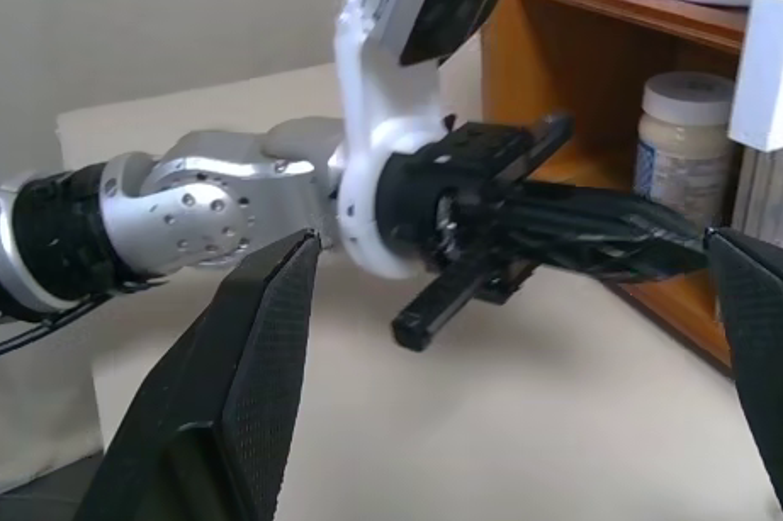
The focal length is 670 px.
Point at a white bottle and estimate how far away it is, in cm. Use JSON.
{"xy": [683, 153], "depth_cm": 33.5}
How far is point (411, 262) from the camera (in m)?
0.252
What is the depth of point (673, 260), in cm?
20.3
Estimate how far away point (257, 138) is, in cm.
28.5
